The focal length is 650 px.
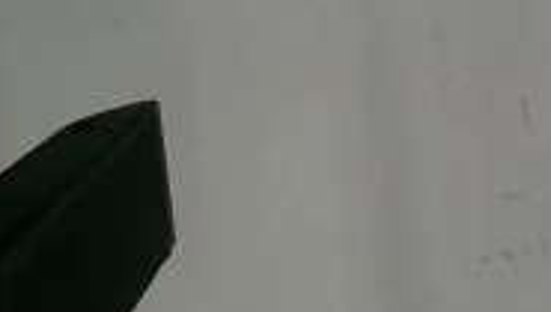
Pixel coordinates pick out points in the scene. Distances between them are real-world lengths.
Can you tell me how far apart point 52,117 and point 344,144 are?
126mm

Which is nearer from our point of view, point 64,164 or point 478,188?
point 64,164

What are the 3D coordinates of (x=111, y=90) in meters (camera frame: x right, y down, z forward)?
(-0.069, -0.029, 0.301)

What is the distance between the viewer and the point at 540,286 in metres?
0.300

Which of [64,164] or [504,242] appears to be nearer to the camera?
[64,164]

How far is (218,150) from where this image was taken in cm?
30.1

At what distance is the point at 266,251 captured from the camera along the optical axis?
304mm

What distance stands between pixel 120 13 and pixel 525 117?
190mm

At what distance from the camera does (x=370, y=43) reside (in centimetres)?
29.3

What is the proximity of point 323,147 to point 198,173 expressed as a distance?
56 mm

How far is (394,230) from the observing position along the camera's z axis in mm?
301

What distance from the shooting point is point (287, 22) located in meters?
0.294

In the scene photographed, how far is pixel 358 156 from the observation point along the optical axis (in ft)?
0.979

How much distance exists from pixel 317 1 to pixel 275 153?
0.234ft

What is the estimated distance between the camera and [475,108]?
29.3cm

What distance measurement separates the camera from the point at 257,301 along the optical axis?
0.307m

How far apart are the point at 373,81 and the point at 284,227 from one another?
7.8 cm

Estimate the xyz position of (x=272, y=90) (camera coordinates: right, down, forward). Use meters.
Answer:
(0.000, -0.030, 0.297)

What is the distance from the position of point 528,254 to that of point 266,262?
123 mm

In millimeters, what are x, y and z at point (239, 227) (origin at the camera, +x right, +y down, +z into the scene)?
(-14, 31, 304)
